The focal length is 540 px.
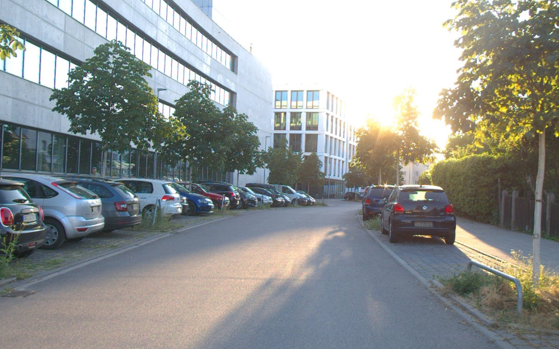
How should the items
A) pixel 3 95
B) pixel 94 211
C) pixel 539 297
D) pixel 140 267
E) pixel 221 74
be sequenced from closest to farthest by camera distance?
pixel 539 297
pixel 140 267
pixel 94 211
pixel 3 95
pixel 221 74

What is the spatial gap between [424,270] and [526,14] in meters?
4.90

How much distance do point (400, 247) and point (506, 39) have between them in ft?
20.9

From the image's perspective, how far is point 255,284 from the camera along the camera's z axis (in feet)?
26.2

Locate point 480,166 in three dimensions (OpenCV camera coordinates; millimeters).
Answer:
(7733, -309, 20919)

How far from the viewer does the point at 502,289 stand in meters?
6.97

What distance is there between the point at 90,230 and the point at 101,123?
17.9 ft

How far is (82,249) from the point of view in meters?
11.5

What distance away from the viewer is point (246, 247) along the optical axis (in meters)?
12.4

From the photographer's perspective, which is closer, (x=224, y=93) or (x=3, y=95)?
(x=3, y=95)

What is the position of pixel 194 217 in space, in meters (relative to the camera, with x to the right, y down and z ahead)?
(-3.50, 1.71, 22.35)

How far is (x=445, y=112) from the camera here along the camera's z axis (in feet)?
23.9

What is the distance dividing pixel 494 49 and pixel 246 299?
4271mm

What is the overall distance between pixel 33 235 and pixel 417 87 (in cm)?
1441

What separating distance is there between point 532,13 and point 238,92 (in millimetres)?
49806

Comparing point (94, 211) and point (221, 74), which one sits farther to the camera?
point (221, 74)

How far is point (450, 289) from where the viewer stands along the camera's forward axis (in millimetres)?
7515

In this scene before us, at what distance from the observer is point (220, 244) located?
1317cm

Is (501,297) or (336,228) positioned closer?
(501,297)

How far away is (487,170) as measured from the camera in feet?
67.9

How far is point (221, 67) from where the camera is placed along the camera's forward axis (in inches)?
1949

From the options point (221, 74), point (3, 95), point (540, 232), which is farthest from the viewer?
point (221, 74)

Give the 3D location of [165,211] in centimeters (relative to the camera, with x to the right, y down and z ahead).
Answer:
(-370, 113, 1755)
